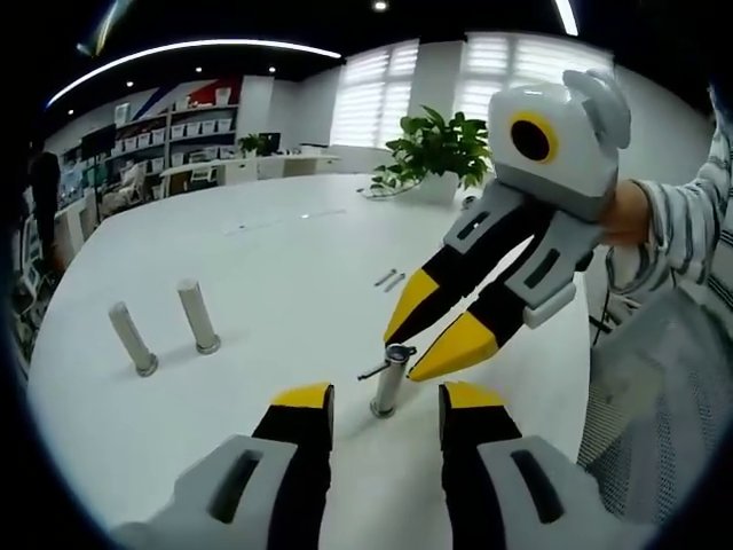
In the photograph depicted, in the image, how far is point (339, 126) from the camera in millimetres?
3458

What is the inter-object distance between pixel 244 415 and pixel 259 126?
551.3 cm

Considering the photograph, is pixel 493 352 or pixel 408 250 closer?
pixel 493 352

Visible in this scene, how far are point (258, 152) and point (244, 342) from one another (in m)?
3.458

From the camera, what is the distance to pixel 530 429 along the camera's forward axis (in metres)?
0.143

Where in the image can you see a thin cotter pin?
(371, 371)

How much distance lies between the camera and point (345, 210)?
0.578m

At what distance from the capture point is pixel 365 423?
0.146 meters

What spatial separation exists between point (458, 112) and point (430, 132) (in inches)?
5.56

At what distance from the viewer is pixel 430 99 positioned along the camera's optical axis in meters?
2.245

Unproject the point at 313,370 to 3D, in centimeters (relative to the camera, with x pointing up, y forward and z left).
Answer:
(-7.2, 17.8, 5.5)

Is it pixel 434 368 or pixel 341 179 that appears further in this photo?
pixel 341 179

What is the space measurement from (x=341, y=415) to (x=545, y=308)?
0.467ft

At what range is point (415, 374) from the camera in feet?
0.382

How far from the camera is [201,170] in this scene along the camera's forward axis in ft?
9.970

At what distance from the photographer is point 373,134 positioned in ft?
10.042

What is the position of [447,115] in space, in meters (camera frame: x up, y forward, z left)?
(1.842, 2.195, -0.728)

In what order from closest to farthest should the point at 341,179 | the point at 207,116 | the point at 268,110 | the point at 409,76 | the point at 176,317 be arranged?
1. the point at 176,317
2. the point at 341,179
3. the point at 409,76
4. the point at 207,116
5. the point at 268,110
